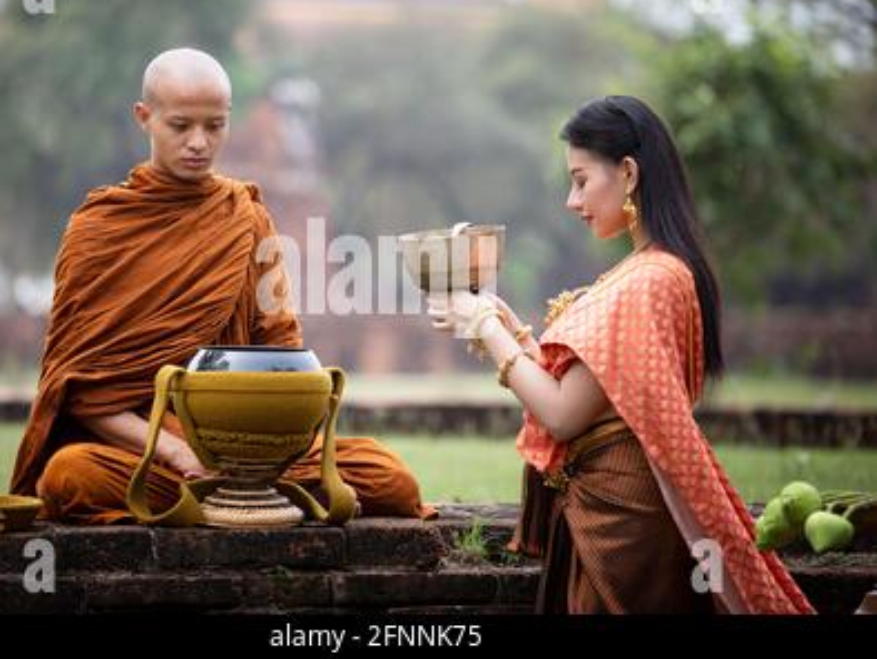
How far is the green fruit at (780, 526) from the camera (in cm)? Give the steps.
Edges: (777, 496), (776, 550)
Physical span ~ 14.9 cm
Apparent span = sqrt((777 - 776)**2 + (550 - 496)**2) = 54 px
Focal length ~ 3310 px
Depth = focal length * physical span / apparent span = 3310 * 14.9 / 54 = 913.3 cm
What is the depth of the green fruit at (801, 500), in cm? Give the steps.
Edges: (786, 484), (811, 514)
Physical span ~ 11.3 cm
Apparent span = sqrt((811 - 786)**2 + (514 - 484)**2) = 39 px
Depth = focal length * physical span / apparent span = 3310 * 11.3 / 39 = 959.1 cm
